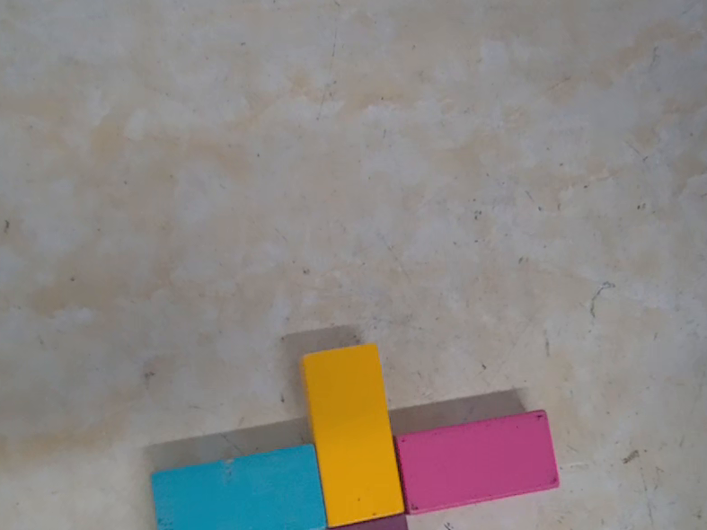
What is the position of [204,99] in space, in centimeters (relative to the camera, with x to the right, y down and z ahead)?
(-6.2, -6.1, 25.3)

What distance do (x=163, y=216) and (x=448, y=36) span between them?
143mm

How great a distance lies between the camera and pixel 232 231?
24.1 cm

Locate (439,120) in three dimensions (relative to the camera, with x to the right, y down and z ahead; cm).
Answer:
(3.4, -5.4, 27.3)

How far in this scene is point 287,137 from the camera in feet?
0.84

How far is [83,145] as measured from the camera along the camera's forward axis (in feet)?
0.78

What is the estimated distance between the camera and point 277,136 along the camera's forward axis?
0.839ft

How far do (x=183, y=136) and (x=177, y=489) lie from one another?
13.0cm

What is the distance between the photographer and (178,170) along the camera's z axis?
24.3 centimetres

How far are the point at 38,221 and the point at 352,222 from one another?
0.403 ft

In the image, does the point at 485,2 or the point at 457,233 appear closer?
the point at 457,233

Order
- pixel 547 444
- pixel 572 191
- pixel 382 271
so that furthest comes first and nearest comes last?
pixel 572 191 > pixel 382 271 > pixel 547 444

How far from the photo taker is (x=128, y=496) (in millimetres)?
205

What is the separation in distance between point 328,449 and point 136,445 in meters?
0.07

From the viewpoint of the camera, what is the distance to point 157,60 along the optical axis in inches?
10.00

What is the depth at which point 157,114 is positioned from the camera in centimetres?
24.8

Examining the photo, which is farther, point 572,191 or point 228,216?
point 572,191

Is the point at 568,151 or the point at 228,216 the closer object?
the point at 228,216

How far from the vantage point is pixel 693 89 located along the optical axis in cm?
30.3

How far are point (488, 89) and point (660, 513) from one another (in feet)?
0.59

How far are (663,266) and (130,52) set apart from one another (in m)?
0.24

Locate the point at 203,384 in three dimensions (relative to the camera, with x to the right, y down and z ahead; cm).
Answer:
(-5.8, 4.3, 22.2)

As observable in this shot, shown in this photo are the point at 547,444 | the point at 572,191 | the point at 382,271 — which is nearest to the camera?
the point at 547,444
